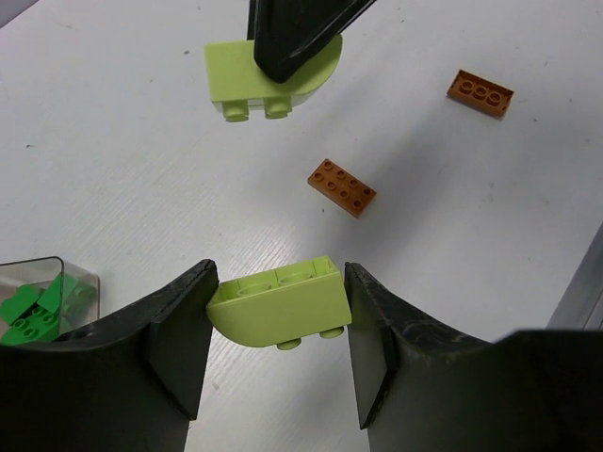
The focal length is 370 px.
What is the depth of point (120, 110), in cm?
41.7
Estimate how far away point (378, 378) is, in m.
0.089
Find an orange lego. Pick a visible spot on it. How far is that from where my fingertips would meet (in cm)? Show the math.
Where the fingertips would meet: pixel (281, 271), depth: about 14.9 cm
Orange lego: pixel (330, 179), depth: about 37.4 cm
Forward = object depth - fingertip depth = 37.4 - 14.9 = 22.5 cm
Right of the fingertips: about 4.1 cm
Down from the fingertips: about -6.7 cm
Distance = sqrt(forward^2 + right^2 + down^2) = sqrt(22.5^2 + 4.1^2 + (-6.7)^2) = 23.8 cm
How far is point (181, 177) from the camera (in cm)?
38.7
